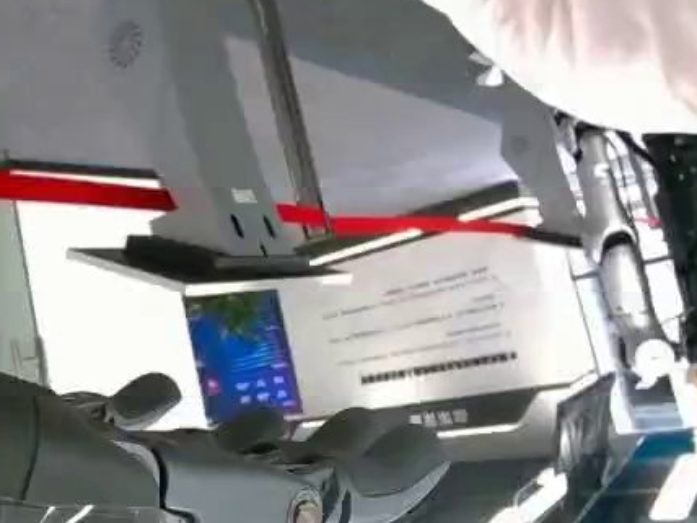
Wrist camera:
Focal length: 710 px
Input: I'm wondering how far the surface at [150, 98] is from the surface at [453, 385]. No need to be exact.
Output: Approximately 677 cm
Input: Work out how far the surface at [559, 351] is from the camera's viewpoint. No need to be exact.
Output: Approximately 738 cm
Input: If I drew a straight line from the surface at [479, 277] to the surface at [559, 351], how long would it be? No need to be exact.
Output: Approximately 106 cm
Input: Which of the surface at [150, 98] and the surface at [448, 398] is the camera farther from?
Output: The surface at [448, 398]
